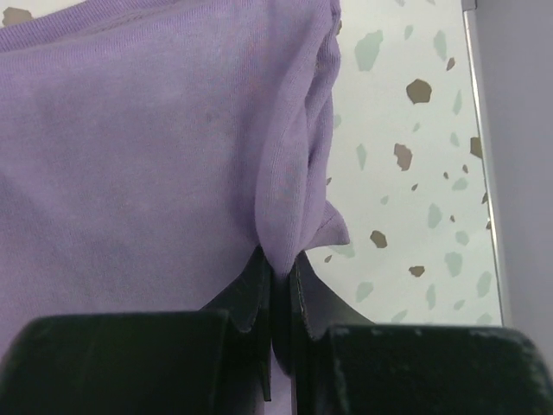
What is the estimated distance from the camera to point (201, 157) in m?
0.14

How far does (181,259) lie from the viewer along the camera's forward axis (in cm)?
15.1

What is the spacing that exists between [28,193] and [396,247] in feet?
0.61

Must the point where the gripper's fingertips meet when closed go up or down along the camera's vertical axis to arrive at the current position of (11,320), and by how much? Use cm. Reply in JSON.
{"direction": "down", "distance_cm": 2.3}

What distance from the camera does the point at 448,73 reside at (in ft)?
0.69

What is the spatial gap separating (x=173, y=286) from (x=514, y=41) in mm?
263

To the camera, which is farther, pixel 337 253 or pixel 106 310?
pixel 337 253

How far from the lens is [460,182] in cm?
22.6

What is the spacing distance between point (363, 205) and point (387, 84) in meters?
0.07

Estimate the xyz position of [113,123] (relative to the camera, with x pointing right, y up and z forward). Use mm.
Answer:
(-67, 35, 133)

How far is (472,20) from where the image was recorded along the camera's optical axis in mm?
221

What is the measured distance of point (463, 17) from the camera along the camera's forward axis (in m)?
0.21

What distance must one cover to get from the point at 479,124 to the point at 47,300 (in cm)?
26.3

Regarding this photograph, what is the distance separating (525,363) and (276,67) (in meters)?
0.13

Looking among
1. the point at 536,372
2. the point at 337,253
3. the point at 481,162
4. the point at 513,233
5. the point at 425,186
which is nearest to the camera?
the point at 536,372

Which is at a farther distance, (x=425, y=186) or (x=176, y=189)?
(x=425, y=186)

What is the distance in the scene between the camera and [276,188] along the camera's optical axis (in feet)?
0.41

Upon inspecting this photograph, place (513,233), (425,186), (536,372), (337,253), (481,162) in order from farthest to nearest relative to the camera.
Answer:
1. (513,233)
2. (481,162)
3. (425,186)
4. (337,253)
5. (536,372)

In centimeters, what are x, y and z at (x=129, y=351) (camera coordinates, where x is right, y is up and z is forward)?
(-1.4, -1.3, 3.2)

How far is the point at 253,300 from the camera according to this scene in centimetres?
8.6

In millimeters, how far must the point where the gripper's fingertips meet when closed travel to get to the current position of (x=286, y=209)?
30

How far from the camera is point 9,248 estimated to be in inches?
4.87

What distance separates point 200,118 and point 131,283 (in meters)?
0.08

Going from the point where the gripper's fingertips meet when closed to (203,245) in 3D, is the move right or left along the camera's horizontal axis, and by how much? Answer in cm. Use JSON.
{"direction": "left", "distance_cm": 3.4}

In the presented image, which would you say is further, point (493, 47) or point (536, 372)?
point (493, 47)

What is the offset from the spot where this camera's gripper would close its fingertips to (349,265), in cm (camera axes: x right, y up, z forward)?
(4.0, -1.3, 4.7)

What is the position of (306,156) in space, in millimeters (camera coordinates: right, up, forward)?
(9, 22, 132)
